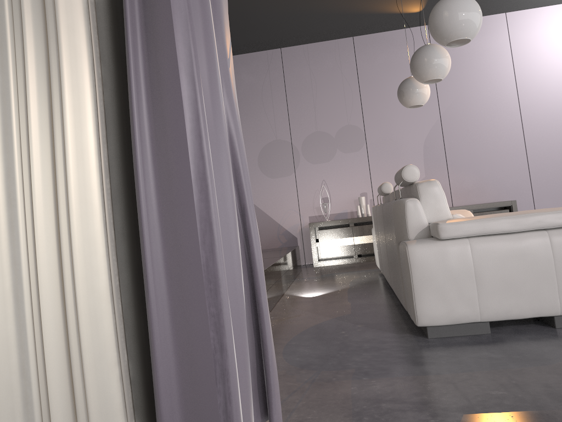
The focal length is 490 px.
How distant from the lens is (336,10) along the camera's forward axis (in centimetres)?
571

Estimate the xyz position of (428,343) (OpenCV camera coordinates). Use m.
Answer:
(0.67, 0.71, 2.21)

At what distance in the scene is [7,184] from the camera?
2.11 ft

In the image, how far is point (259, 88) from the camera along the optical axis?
6759 millimetres

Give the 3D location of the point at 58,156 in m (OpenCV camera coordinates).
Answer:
(-0.37, -0.05, 0.81)

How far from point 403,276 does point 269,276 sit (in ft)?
4.33

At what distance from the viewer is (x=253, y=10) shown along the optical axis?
5.45m

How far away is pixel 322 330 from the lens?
2683 mm

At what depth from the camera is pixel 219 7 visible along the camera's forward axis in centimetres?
146

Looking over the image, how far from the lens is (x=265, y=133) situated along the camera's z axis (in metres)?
6.71

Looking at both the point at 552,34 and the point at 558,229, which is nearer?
the point at 558,229

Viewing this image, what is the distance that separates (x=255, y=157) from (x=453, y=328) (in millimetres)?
4717

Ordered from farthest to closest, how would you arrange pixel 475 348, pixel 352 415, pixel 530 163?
1. pixel 530 163
2. pixel 475 348
3. pixel 352 415

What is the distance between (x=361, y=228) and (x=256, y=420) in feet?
15.7

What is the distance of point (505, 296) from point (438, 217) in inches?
19.9

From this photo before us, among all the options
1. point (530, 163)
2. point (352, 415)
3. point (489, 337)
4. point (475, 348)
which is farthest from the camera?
point (530, 163)

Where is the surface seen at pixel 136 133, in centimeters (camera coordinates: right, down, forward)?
(-26, -10, 86)

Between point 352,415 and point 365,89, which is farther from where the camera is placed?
point 365,89

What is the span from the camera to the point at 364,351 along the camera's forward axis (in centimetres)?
219

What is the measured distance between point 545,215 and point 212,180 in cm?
184

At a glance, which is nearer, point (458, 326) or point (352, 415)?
point (352, 415)

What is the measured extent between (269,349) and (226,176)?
60 cm

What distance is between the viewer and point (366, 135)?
6.53 m
